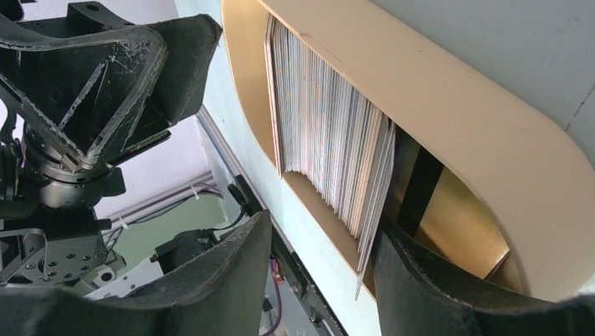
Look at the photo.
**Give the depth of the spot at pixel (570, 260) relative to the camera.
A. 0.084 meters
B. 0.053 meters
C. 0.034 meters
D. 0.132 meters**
A.

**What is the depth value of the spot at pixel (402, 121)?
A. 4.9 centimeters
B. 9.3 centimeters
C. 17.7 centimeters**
B.

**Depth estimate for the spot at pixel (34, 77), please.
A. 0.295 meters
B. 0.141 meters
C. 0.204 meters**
C.

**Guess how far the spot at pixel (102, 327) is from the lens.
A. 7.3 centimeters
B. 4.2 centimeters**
B.

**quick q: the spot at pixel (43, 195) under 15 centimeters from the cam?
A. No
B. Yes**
A.

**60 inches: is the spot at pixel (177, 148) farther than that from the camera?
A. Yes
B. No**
B.

